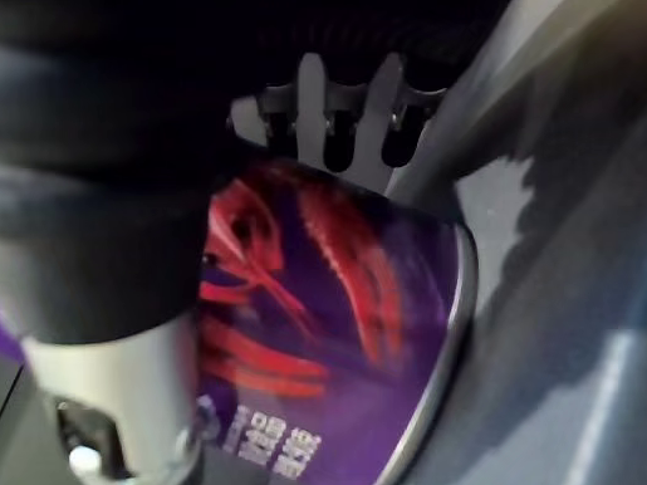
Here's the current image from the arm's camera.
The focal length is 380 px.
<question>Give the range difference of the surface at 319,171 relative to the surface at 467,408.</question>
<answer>2.3cm.</answer>
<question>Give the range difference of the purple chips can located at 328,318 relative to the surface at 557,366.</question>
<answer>2.3cm.</answer>
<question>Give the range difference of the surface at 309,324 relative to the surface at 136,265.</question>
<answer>2.7cm.</answer>
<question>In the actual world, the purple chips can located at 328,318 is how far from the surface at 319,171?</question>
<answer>3.8cm.</answer>
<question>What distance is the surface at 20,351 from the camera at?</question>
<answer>7.8cm.</answer>
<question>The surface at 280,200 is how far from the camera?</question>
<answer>8.4cm.</answer>
